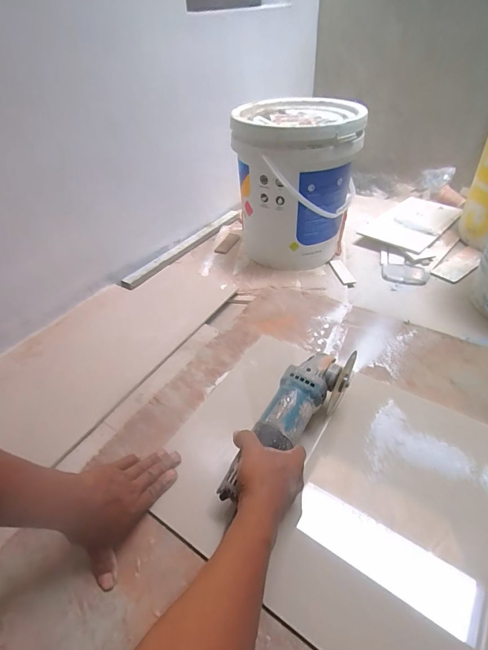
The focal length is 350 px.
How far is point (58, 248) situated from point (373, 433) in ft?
2.336

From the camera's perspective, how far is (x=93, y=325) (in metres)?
0.797

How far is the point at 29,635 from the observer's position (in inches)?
15.42

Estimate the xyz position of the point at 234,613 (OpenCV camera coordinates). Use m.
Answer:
(-0.007, 0.212, 0.260)

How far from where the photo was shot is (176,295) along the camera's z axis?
33.97 inches

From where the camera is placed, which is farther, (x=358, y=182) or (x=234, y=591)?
(x=358, y=182)

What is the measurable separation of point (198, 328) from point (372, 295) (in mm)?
421

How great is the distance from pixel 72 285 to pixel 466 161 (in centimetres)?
139.7

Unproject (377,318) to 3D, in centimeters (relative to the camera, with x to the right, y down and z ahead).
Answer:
(27.1, -1.3, 71.4)

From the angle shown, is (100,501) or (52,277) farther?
(52,277)

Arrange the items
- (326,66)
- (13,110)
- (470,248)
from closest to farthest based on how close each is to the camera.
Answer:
(13,110) → (470,248) → (326,66)

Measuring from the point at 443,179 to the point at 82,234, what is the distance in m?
1.167

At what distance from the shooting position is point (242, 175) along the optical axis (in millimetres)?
820

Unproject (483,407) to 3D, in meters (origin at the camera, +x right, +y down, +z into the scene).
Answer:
(0.366, 0.126, 0.539)

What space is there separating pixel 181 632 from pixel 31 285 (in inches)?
28.24

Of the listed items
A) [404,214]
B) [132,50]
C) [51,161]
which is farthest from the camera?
[404,214]

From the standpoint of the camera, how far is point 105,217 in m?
0.830

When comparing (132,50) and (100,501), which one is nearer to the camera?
(100,501)

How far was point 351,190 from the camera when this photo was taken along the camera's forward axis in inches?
33.00

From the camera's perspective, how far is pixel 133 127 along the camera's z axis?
0.802 meters

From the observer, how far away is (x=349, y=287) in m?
0.864

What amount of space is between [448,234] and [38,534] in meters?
1.140

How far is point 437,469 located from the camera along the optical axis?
0.476 meters
